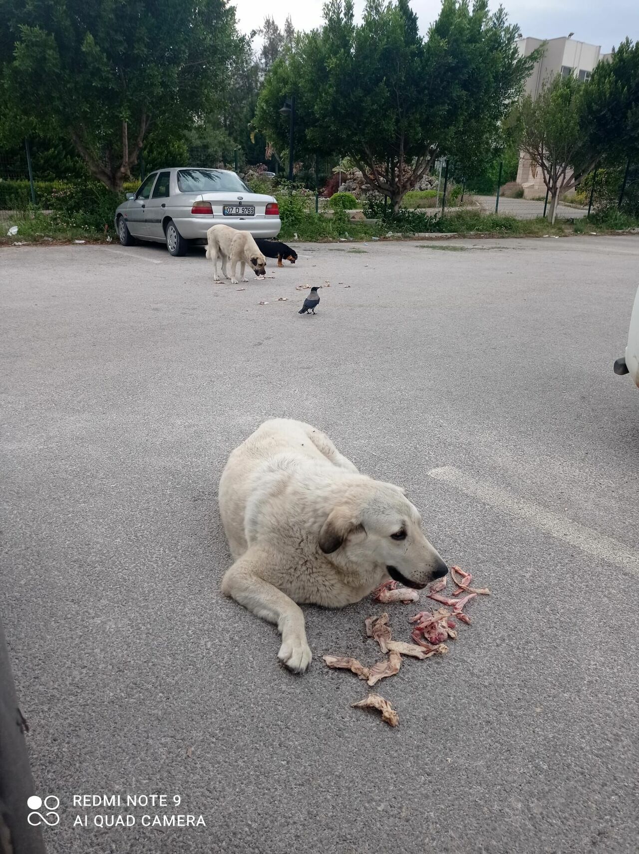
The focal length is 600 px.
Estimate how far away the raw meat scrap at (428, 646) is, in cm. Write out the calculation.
Endpoints: (412, 631), (447, 652)
True size ~ 16.4 cm
Size in pixels = sqrt((447 - 412)**2 + (652 - 631)**2) = 41 px
Depth = focal length * true size / size in pixels = 600 * 16.4 / 41 = 240.0 cm
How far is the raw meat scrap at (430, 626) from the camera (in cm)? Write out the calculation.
Endpoints: (411, 634), (456, 634)
True size ~ 19.1 cm
Size in pixels = 456 - 411 = 45 px
Depth = focal length * true size / size in pixels = 600 * 19.1 / 45 = 254.7 cm
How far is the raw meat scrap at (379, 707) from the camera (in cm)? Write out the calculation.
Endpoints: (354, 703), (397, 725)
True size ~ 17.2 cm
Size in pixels = sqrt((397 - 354)**2 + (725 - 703)**2) = 48 px
Depth = focal length * true size / size in pixels = 600 * 17.2 / 48 = 215.0 cm
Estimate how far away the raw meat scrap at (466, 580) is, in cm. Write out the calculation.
Endpoints: (452, 592), (490, 592)
True size ~ 17.6 cm
Size in pixels = 490 - 452 = 38 px
Depth = focal length * true size / size in pixels = 600 * 17.6 / 38 = 277.9 cm
